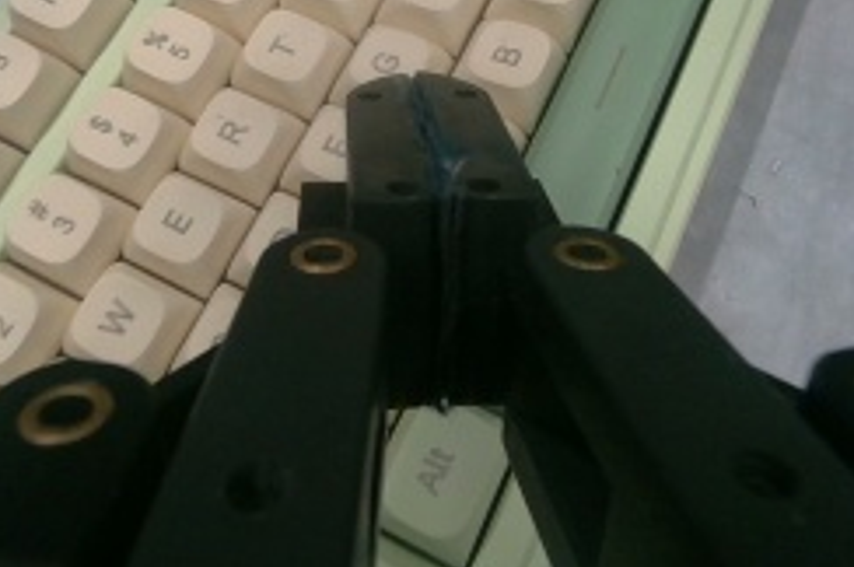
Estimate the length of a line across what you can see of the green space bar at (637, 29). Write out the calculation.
True size ~ 1.7 cm
Edge pixels: (593, 10), (683, 49)
Apparent size = sqrt((683 - 593)**2 + (49 - 10)**2) = 98 px
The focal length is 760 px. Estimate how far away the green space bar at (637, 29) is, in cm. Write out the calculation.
Depth = focal length * true size / apparent size = 760 * 1.7 / 98 = 13.2 cm
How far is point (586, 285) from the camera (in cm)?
7.4
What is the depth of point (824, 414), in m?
0.062
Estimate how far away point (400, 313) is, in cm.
8.8
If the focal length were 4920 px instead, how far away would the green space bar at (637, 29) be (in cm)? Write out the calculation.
Depth = focal length * true size / apparent size = 4920 * 1.7 / 98 = 85.3 cm
